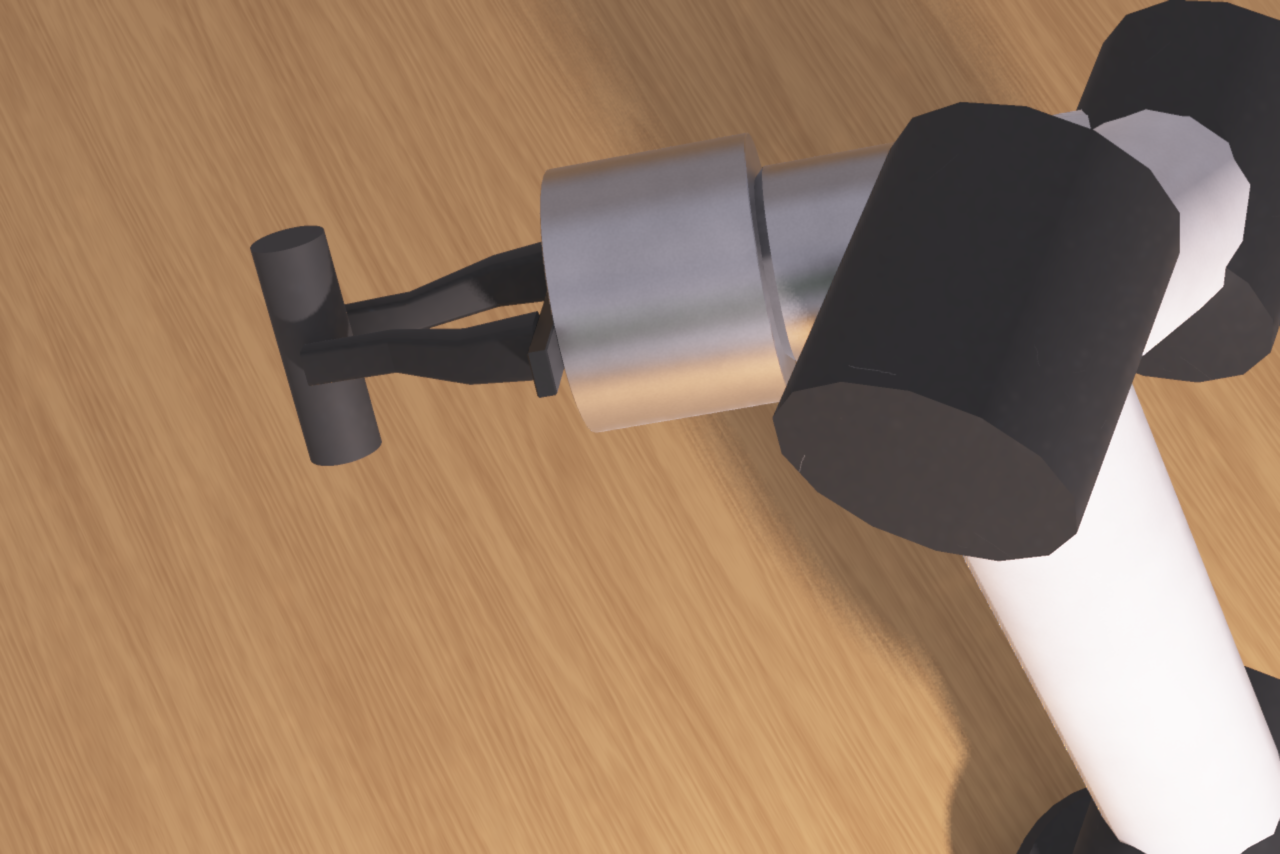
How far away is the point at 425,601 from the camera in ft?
3.271

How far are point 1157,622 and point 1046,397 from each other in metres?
0.132

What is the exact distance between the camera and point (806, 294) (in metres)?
0.722

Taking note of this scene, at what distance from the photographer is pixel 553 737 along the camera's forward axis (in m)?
0.972

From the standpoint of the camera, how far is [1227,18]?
0.715 metres

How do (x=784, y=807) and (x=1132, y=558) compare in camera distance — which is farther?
(x=784, y=807)

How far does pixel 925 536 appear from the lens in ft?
2.027

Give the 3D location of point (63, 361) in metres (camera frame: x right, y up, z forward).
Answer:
(-0.245, 0.028, 1.043)

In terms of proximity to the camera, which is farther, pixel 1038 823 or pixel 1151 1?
pixel 1151 1

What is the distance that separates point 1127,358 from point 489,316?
0.504 m

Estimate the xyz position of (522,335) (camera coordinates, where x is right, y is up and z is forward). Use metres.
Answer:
(-0.034, 0.027, 0.720)

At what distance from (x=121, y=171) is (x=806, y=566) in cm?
35.2

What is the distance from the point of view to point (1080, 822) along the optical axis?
92.4 centimetres

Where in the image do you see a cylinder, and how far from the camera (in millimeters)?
[308, 320], 758 millimeters

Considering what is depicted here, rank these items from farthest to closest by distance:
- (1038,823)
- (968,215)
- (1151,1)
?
(1151,1), (1038,823), (968,215)

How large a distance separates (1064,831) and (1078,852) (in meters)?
0.116

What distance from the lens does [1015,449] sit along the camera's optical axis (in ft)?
1.839

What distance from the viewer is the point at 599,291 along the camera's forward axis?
2.355 ft
